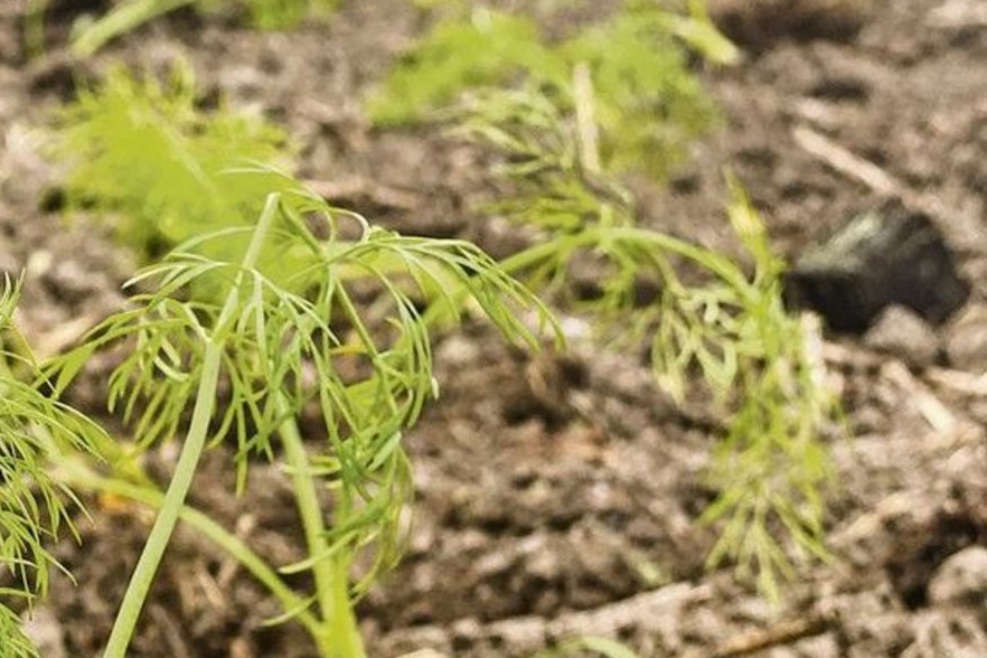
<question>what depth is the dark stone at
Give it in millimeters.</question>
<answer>That's 441 millimetres.</answer>
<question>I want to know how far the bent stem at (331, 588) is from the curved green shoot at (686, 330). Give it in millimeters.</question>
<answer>The distance is about 79 millimetres.</answer>
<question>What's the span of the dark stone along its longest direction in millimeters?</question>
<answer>My estimate is 29 millimetres.</answer>
